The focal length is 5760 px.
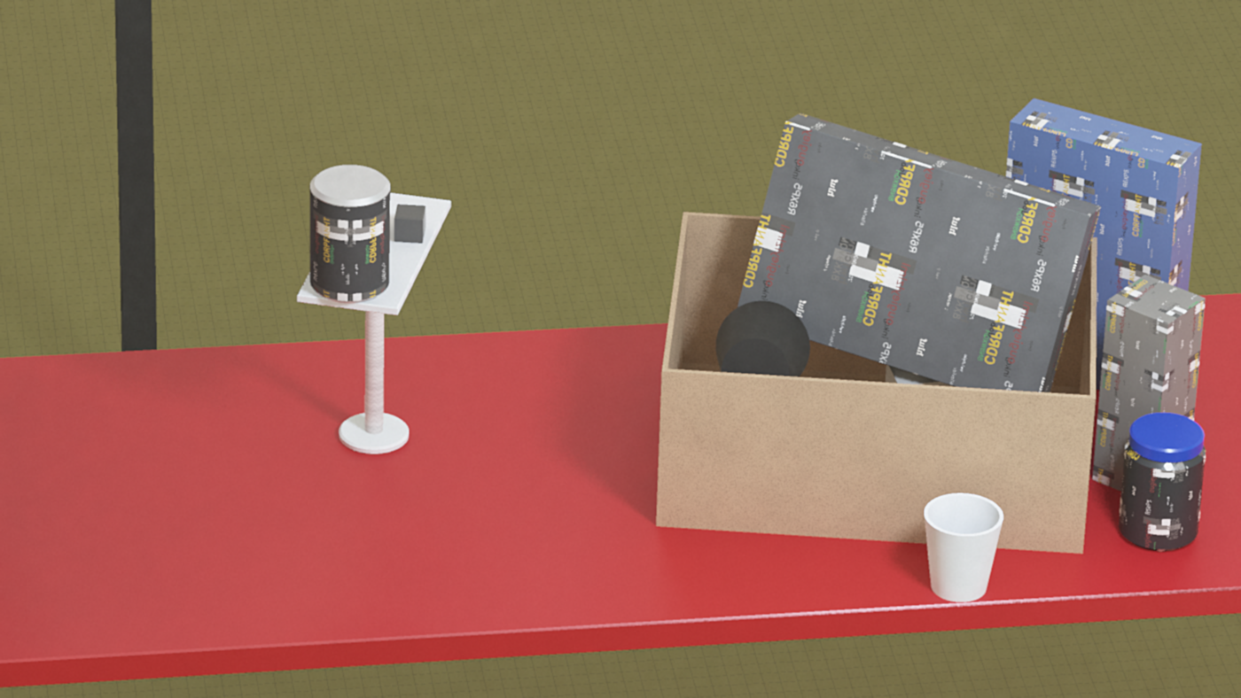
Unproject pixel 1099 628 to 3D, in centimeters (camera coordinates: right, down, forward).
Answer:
(57.2, 33.4, 687.6)

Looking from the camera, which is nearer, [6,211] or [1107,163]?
[1107,163]

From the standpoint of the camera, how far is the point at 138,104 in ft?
22.653

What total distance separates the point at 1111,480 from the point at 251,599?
0.837 meters

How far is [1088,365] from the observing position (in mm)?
5421

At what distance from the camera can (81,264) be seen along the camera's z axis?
7549mm

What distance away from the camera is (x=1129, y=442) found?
211.15 inches

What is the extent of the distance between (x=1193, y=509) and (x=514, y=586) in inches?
25.20

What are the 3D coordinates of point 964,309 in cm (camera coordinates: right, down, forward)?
(32.6, -3.7, 545.1)

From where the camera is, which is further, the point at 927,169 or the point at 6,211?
the point at 6,211

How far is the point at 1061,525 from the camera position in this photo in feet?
17.624

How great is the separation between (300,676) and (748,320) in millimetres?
1444

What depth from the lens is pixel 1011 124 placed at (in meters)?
5.546

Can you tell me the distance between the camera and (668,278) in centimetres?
756.0

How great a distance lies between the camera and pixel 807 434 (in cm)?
534.1

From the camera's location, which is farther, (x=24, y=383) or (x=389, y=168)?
(x=389, y=168)

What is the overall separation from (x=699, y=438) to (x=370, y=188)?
0.386m
